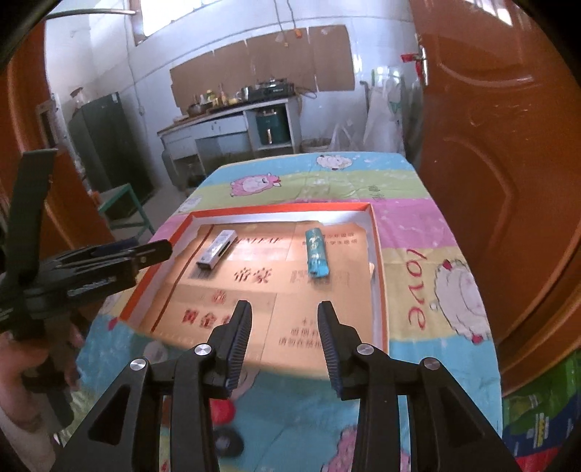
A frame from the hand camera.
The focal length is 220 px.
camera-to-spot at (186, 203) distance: 485 millimetres
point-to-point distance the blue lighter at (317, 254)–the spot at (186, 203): 369 millimetres
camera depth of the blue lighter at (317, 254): 261 millimetres
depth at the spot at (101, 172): 1662 millimetres
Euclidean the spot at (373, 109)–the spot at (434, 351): 1492 millimetres
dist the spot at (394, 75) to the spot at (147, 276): 2177 millimetres
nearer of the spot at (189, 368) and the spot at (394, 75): the spot at (189, 368)
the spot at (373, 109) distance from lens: 1180 millimetres
